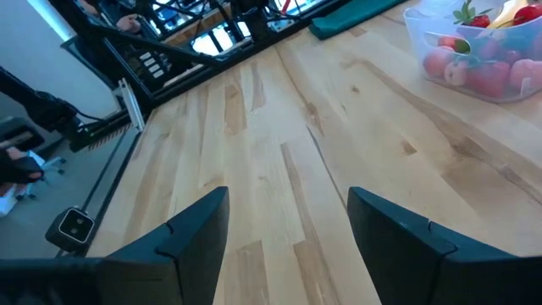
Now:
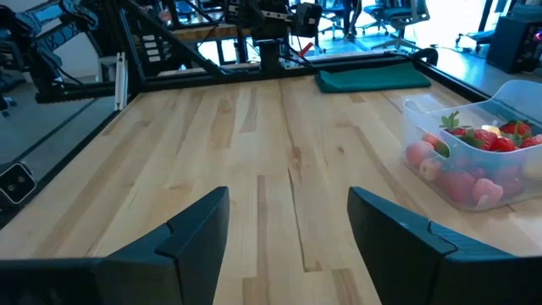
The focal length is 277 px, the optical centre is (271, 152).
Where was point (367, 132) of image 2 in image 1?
[378, 61]
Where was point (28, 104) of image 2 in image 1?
[73, 157]
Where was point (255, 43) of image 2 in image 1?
[238, 18]
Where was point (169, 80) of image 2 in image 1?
[174, 87]
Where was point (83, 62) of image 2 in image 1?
[102, 102]
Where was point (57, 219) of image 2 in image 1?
[119, 244]
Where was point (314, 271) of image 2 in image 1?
hidden
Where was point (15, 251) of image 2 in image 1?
hidden
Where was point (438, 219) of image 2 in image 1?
[478, 122]
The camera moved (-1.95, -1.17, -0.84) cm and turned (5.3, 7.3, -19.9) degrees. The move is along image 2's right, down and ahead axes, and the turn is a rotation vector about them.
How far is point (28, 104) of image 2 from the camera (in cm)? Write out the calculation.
In image 1: (73, 157)
Lens distortion: small
Corrected for the turn = (73, 157) rotated by (-5.3, -7.3, 19.9) degrees = (23, 103)
Disparity in x = 23 - 28 = -5 px, too small to triangulate
Depth ≈ 327.9 cm
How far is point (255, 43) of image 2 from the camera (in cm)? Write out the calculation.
In image 1: (238, 18)
Lens distortion: small
Corrected for the turn = (238, 18) rotated by (-5.3, -7.3, 19.9) degrees = (247, 37)
Disparity in x = 247 - 255 = -8 px, too small to triangulate
Depth ≈ 69.1 cm
